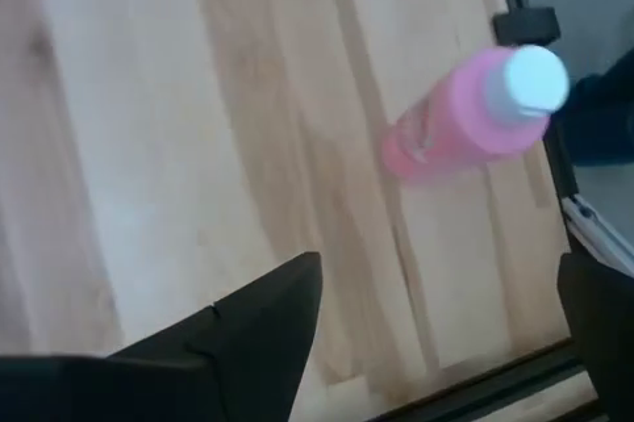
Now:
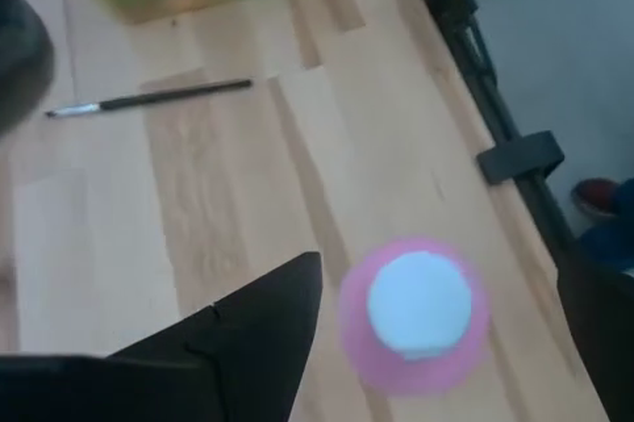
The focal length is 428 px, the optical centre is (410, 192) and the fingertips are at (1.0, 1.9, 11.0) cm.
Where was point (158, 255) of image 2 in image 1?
[201, 51]
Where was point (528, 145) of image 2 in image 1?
[535, 16]
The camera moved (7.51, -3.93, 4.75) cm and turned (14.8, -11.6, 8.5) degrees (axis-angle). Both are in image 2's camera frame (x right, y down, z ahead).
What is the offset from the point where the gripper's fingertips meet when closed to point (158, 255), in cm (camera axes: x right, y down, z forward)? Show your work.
In image 1: (201, 51)
Lens distortion: small
Without the rotation = (201, 51) rotated by (-14.8, 11.6, -8.5) degrees = (297, 194)
Parallax in x = 297 - 158 = 139 px
Pixels from centre = 297 - 410 = -113 px
Depth = (focal length * move right - pixels from centre * move ahead) / parallax = (428 * 7.51 - (-113) * 4.75) / 139 = (3214.28 - (-536.75)) / 139 = 3751.03 / 139 = 27.0 cm
Right of the camera ~ -16.1 cm
Down from the camera ~ 4.1 cm
Offset = (right, down, depth) - fingertips = (-16.1, 4.1, 27.0) - (1.0, 1.9, 11.0) = (-17.1, 2.2, 16.0) cm
Would the fingertips close on that exact spot? no
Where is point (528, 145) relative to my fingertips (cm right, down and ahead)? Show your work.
In image 1: (535, 16)
Lens distortion: small
Without the rotation = (535, 16) rotated by (-14.8, 11.6, -8.5) degrees = (602, 105)
Parallax in x = 602 - 528 = 74 px
Pixels from centre = 602 - 410 = 192 px
Depth = (focal length * move right - pixels from centre * move ahead) / parallax = (428 * 7.51 - 192 * 4.75) / 74 = (3214.28 - 912) / 74 = 2302.28 / 74 = 31.1 cm
Right of the camera = (x - centre x) * depth / focal length = (528 - 410) * 31.1 / 428 = 8.6 cm
Down from the camera = (y - centre y) * depth / focal length = (145 - 192) * 31.1 / 428 = -3.4 cm
Offset = (right, down, depth) - fingertips = (8.6, -3.4, 31.1) - (1.0, 1.9, 11.0) = (7.6, -5.3, 20.1) cm
Would the fingertips close on that exact spot? no
